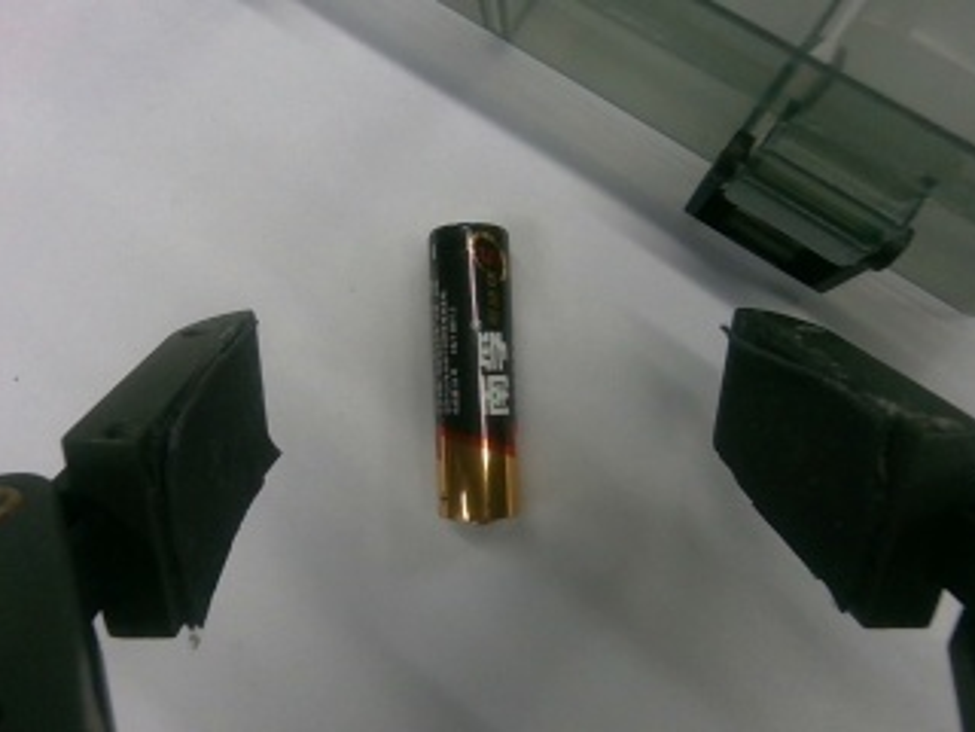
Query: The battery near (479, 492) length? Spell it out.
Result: five centimetres
